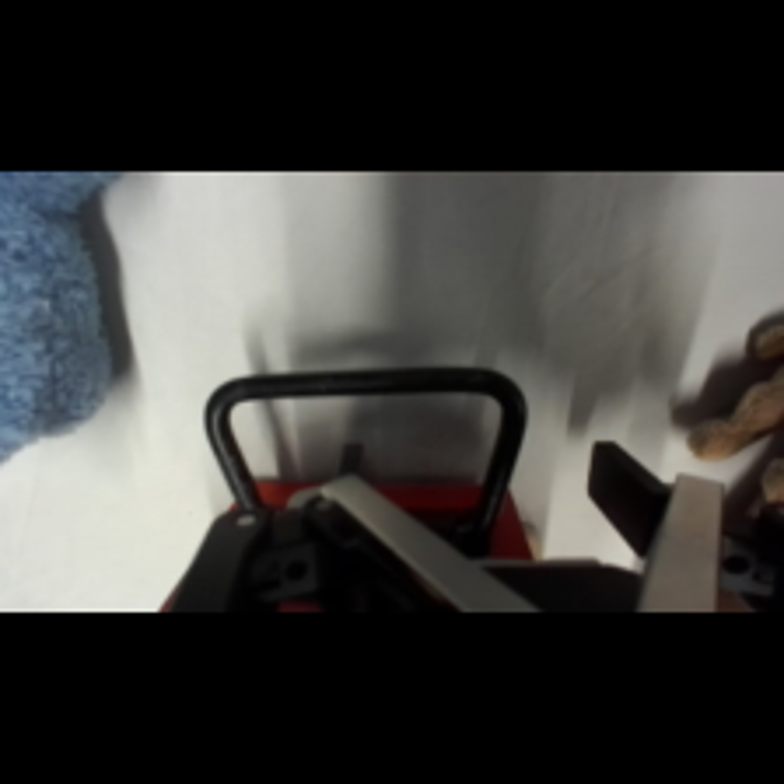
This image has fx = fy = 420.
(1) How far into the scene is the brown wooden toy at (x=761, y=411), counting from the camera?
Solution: 15.2 cm
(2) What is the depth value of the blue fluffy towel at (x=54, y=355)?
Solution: 13.4 cm
